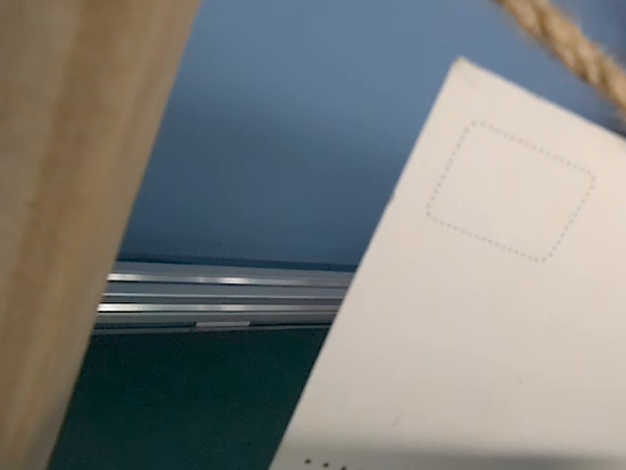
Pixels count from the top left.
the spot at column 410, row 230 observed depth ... 95 millimetres.
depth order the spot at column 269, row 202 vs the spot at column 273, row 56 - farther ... The spot at column 269, row 202.
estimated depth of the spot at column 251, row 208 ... 553 millimetres.
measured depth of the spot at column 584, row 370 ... 106 millimetres.
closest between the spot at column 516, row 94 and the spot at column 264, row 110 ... The spot at column 516, row 94.
